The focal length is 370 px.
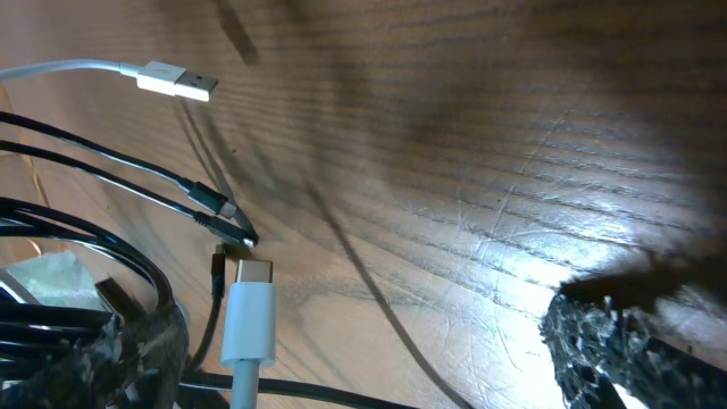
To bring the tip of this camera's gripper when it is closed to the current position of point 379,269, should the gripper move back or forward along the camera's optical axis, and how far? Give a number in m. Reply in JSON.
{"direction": "forward", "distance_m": 0.039}

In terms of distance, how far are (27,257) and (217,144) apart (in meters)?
0.87

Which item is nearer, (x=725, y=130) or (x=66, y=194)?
(x=725, y=130)

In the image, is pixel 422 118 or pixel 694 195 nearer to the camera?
pixel 694 195

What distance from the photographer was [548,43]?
77 millimetres

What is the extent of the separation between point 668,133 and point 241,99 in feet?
0.48

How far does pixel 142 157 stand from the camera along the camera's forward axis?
270 millimetres

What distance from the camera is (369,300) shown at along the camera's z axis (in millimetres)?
143

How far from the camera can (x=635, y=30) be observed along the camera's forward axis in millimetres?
67

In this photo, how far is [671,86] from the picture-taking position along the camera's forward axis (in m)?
0.07

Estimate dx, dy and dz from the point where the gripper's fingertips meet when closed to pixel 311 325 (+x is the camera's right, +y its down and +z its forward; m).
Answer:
(-0.023, 0.025, 0.085)

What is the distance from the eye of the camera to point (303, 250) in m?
0.16

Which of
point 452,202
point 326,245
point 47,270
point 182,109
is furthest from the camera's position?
point 47,270

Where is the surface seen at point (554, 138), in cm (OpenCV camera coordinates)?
(4.3, -1.4, 8.2)

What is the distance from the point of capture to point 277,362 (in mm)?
220

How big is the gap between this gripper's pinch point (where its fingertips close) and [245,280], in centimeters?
4.5

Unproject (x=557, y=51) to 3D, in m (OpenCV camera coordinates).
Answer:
(0.041, -0.032, 0.076)

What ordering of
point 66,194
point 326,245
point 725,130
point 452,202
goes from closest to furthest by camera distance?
point 725,130 < point 452,202 < point 326,245 < point 66,194

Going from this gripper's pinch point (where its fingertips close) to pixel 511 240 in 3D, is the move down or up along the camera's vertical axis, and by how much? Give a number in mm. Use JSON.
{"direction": "up", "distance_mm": 25}

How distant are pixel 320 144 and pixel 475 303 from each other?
0.246 ft

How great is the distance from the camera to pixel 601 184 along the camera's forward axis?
3.09 inches

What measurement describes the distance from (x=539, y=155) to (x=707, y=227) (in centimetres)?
3.3

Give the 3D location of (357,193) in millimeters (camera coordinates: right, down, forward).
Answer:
(-1, -3, 130)

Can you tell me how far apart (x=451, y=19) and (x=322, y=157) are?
65 mm

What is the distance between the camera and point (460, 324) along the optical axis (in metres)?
0.12

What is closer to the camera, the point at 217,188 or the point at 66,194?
the point at 217,188

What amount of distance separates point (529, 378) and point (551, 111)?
7.5cm
